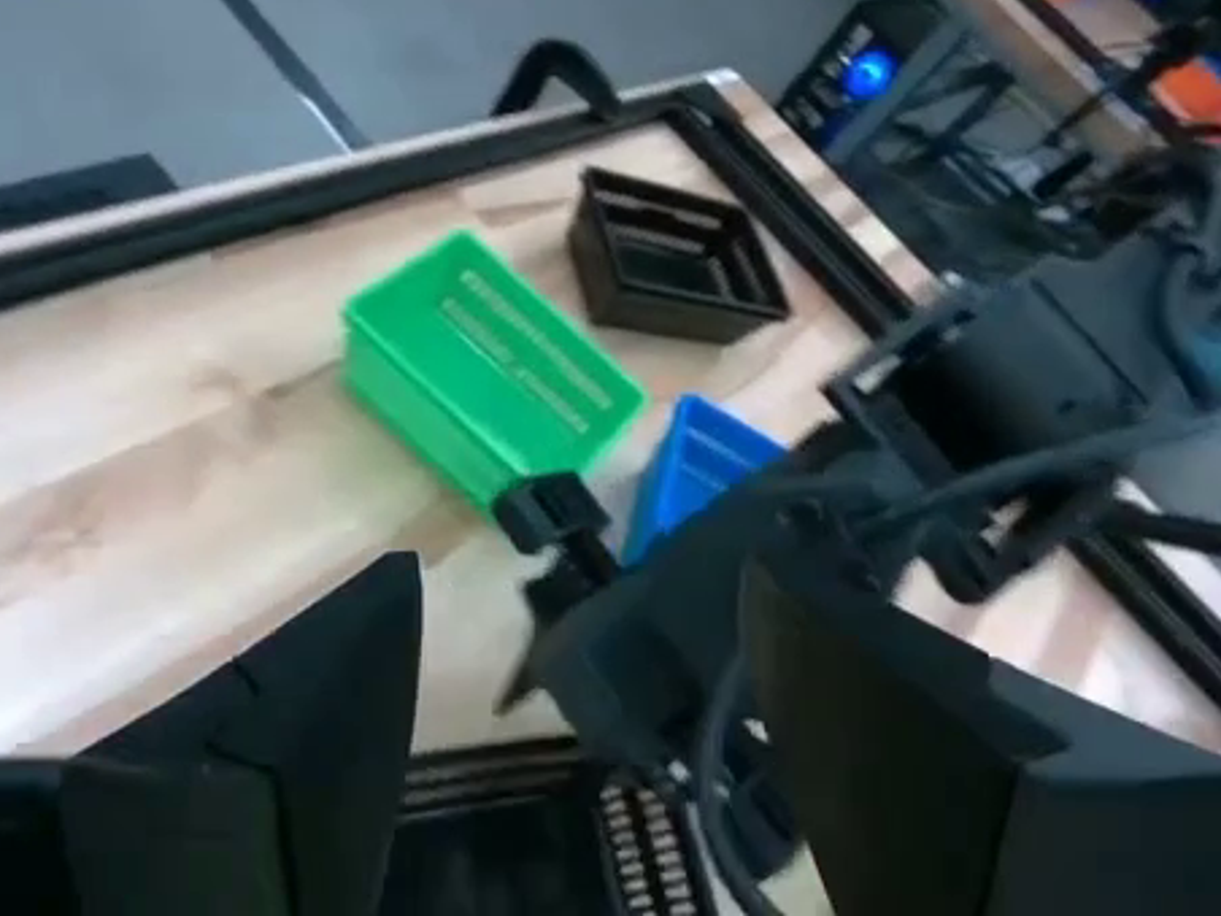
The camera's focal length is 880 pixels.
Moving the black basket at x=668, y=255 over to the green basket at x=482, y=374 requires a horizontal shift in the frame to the left.
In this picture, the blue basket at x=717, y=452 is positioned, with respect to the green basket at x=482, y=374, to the right.
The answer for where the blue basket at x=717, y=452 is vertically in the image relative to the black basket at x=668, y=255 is down.
